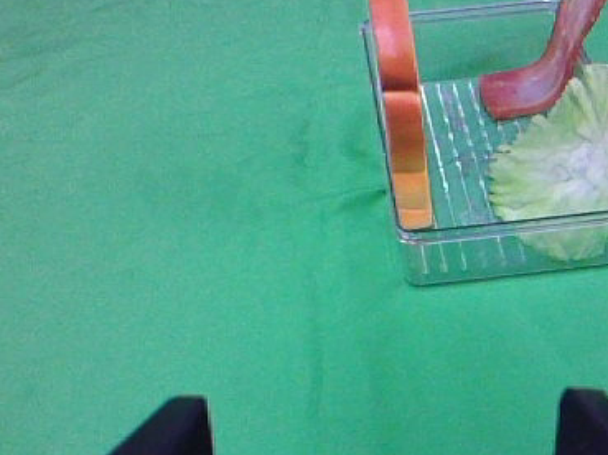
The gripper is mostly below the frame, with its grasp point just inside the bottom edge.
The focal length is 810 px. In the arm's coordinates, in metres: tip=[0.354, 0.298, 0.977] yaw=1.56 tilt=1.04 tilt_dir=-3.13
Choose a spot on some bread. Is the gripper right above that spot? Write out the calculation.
Bread: pixel (397, 81)
Where the gripper would land: below the image
Offset right in the image ≈ 0.007 m
Offset up in the image ≈ 0.245 m
Image right, in the arm's axes = (cos(yaw), sin(yaw)) = (cos(1.56), sin(1.56)) = (0.011, 1.000)
Image up, in the arm's axes = (-sin(yaw), cos(yaw)) = (-1.000, 0.011)
Move = offset right × image right + offset up × image up = 0.007 × (0.011, 1.000) + 0.245 × (-1.000, 0.011) = (-0.245, 0.010) m
Target = tip + move = (0.354, 0.298) + (-0.245, 0.010) = (0.109, 0.308) m
Length of the move = √((-0.245)² + 0.010²) = 0.245 m
Lined up (within 0.02 m)? 0.245 ≥ 0.02, so no
